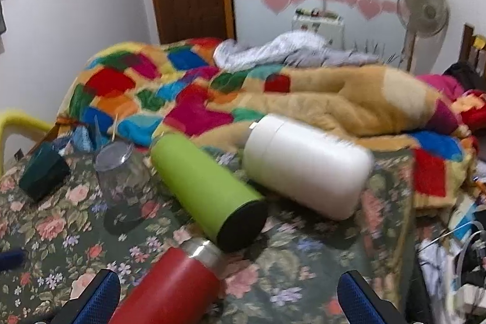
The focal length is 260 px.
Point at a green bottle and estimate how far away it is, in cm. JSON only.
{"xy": [209, 192], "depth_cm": 25.3}
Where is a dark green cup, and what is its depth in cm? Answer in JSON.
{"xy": [43, 175], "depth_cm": 35.0}
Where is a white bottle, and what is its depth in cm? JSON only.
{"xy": [308, 167], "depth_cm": 24.9}
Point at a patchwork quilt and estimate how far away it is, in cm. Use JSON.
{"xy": [134, 91], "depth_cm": 74.6}
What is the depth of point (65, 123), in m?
0.807
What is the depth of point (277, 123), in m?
0.277
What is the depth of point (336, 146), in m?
0.243
